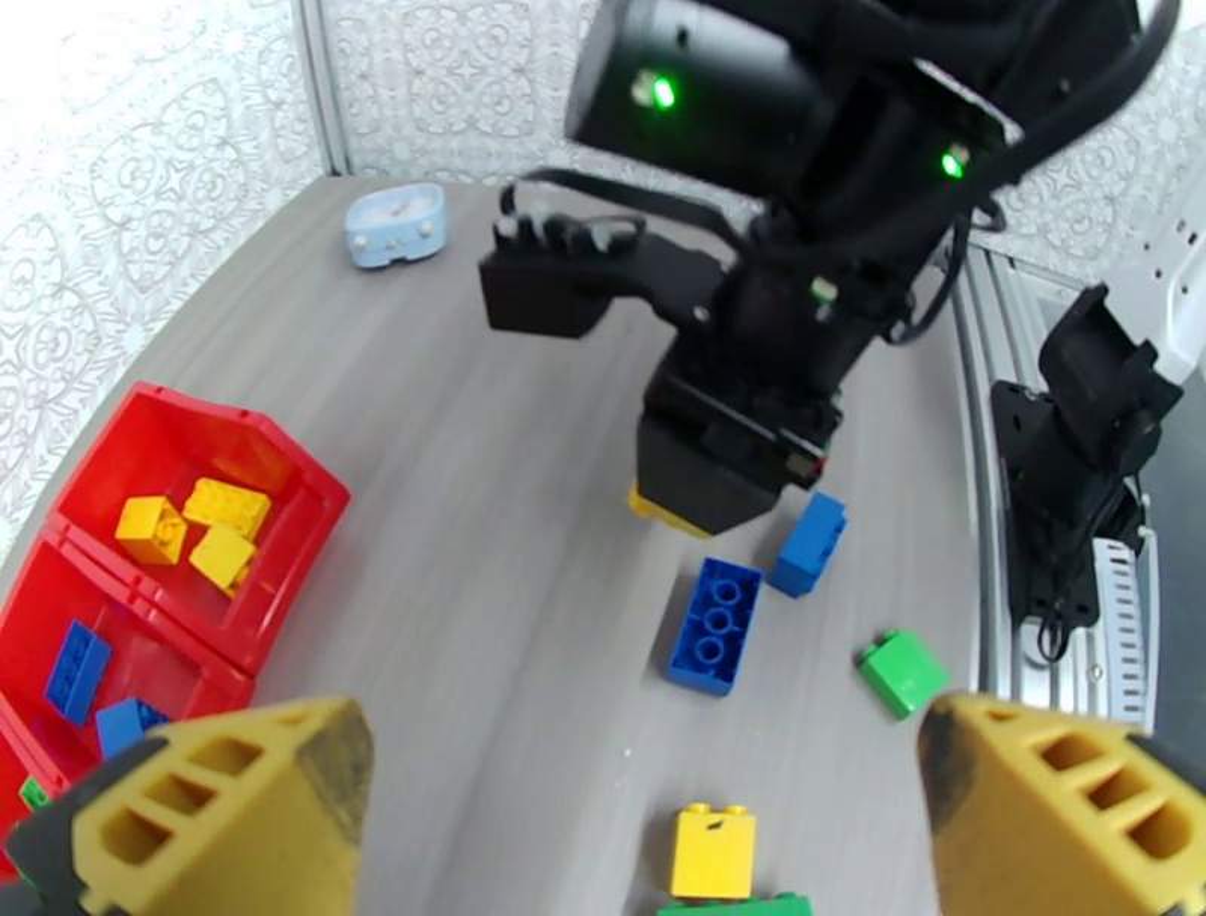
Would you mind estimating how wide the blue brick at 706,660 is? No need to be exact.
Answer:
3 cm
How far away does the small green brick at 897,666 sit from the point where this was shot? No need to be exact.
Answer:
28 cm
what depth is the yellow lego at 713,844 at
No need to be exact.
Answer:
21 cm
